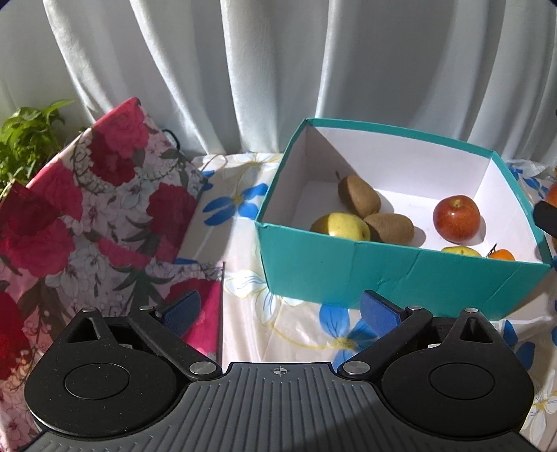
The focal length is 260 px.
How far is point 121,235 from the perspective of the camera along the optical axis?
0.271 metres

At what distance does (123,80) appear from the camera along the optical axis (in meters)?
0.366

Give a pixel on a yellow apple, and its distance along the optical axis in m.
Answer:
[340,224], 0.261 m

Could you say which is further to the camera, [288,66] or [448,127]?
[448,127]

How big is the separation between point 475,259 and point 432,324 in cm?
12.2

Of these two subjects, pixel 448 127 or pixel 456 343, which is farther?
pixel 448 127

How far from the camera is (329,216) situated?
0.900 feet

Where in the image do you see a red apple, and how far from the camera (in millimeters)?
[456,218], 272 millimeters

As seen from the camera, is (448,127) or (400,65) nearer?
(400,65)

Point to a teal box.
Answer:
(382, 271)

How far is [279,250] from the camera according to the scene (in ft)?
0.706

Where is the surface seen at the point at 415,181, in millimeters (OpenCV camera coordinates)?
(205, -72, 349)

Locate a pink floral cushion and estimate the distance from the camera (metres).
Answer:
[86,215], 0.232 metres

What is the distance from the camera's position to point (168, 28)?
0.282 metres

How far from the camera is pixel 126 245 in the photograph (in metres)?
0.274

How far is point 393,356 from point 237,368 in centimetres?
4.5

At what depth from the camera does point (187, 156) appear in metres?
0.503

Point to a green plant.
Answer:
[24,138]

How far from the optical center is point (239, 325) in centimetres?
25.5

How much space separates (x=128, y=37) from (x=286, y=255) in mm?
450

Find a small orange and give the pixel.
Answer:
[501, 255]

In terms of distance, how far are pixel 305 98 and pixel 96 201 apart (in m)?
0.340

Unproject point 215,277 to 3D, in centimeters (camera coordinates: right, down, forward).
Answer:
(-7.4, 5.7, 29.7)
